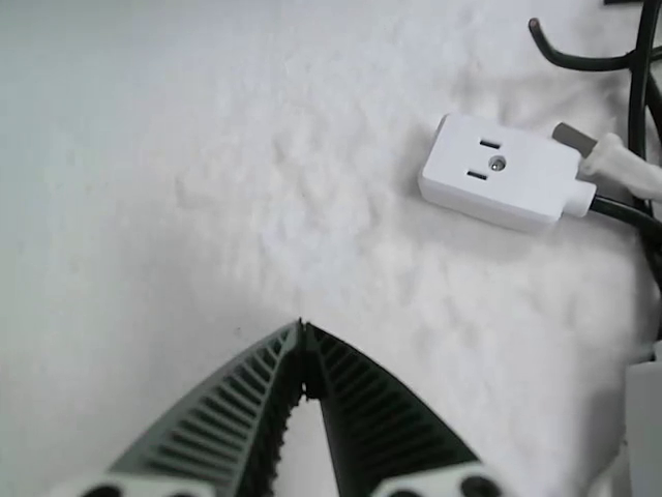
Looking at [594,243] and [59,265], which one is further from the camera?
[59,265]

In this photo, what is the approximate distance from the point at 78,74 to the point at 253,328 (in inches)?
7.49

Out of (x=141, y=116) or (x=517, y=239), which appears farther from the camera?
(x=141, y=116)

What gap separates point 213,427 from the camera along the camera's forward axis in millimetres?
89

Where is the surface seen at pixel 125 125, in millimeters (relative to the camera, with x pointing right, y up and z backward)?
(-107, 64, -243)

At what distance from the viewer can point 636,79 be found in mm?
166

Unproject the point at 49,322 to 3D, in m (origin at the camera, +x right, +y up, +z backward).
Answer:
(-0.132, -0.034, -0.218)

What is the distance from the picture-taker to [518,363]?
15.8cm

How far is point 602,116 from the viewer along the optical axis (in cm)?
17.5

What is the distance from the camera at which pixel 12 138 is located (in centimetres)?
26.6

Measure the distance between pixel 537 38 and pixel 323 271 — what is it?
4.40 inches

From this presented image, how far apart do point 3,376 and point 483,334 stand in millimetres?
214

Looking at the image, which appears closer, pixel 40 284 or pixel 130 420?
pixel 130 420

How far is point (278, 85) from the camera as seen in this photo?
223 millimetres

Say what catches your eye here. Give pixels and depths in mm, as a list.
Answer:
- side plug (620, 159): 149 mm

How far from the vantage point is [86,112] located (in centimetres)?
25.5

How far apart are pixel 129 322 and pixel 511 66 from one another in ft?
0.639

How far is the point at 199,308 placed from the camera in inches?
7.81
